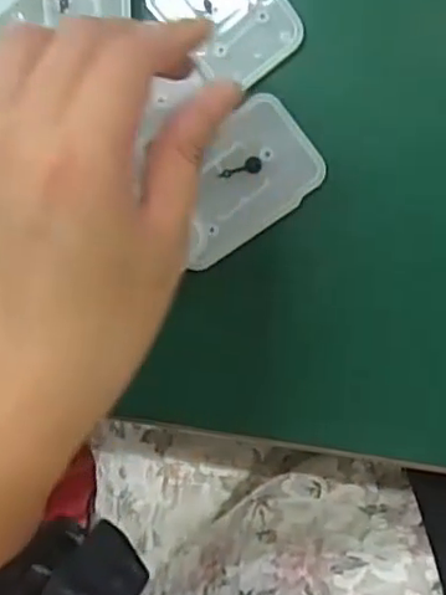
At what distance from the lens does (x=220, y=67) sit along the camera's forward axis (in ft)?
0.916

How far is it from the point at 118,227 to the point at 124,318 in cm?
2.7

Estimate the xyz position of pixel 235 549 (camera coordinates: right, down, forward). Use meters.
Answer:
(0.007, 0.122, 0.361)

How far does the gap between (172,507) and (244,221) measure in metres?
0.204

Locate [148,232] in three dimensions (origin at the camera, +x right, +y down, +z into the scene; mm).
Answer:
(-22, -20, 217)

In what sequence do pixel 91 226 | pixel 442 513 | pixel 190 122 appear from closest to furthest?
pixel 91 226
pixel 190 122
pixel 442 513

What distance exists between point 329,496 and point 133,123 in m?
0.234

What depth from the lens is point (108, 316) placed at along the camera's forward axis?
0.679 feet

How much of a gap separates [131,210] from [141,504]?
0.903ft

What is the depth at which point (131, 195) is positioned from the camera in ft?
0.685

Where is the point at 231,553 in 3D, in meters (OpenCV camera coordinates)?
(0.005, 0.124, 0.361)

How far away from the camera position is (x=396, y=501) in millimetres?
361

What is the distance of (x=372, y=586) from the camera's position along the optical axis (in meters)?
0.311

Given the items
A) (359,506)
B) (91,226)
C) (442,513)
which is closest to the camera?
(91,226)

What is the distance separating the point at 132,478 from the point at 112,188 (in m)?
0.283

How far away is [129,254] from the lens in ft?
0.685

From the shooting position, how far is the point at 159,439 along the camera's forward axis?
43.4cm

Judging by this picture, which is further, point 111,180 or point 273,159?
point 273,159

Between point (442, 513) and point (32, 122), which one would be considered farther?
point (442, 513)

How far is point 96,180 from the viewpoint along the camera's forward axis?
198mm

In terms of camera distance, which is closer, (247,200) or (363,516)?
(247,200)

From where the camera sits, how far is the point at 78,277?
0.201 m
